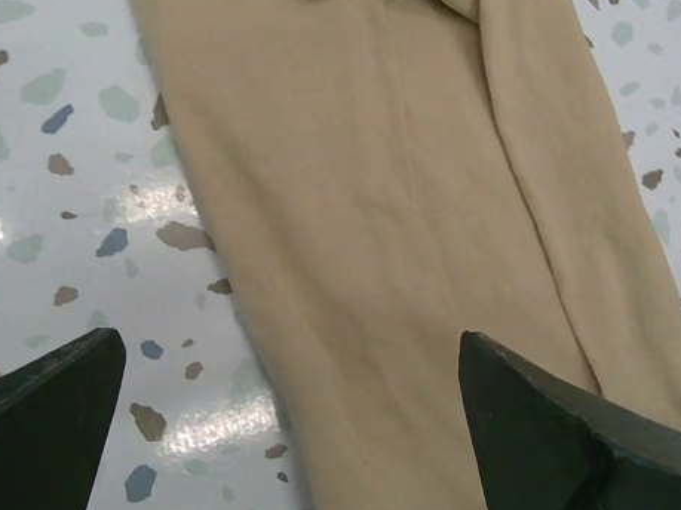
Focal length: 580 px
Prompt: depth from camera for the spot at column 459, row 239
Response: The depth is 0.304 m.

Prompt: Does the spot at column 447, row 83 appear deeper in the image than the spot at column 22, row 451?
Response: Yep.

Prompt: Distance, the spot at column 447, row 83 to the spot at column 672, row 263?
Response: It's about 0.185 m.

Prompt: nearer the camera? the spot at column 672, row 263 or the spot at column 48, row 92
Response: The spot at column 48, row 92 sits closer.

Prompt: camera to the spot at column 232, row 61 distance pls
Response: I'd say 0.266 m.

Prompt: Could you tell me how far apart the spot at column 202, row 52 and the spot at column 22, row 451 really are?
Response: Just about 0.210 m.

